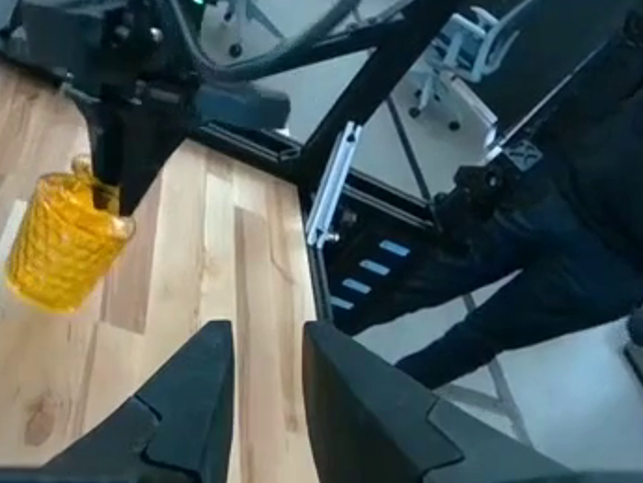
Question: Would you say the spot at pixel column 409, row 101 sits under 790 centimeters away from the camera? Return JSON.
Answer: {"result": true}

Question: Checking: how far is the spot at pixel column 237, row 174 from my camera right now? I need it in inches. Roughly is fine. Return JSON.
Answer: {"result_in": 29}

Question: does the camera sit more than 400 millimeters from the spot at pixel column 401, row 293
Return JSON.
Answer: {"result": true}

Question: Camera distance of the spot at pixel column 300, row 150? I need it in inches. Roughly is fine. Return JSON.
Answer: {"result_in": 30}

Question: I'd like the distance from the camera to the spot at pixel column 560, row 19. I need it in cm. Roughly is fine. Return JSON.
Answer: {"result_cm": 390}

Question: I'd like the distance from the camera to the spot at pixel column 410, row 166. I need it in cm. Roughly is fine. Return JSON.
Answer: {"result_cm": 336}

